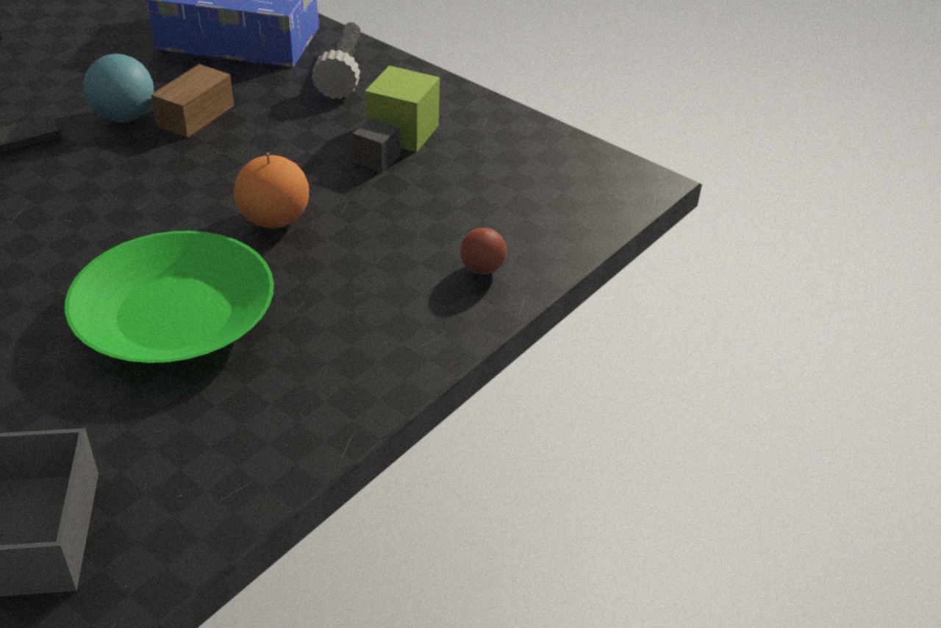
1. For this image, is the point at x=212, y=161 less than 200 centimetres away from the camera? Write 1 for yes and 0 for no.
1
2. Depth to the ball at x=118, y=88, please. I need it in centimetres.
roughly 104.1 centimetres
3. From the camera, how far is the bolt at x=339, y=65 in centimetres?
roughly 111.2 centimetres
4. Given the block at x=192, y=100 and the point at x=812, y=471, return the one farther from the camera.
the point at x=812, y=471
